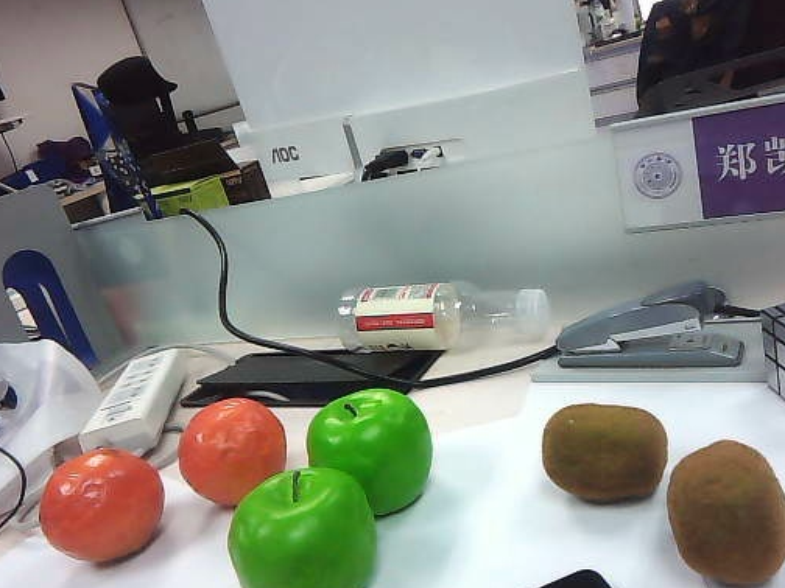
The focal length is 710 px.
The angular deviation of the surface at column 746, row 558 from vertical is 5 deg.
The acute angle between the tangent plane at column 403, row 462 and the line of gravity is 0 deg.
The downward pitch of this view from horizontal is 19 deg.
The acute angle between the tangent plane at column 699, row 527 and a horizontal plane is 68 deg.
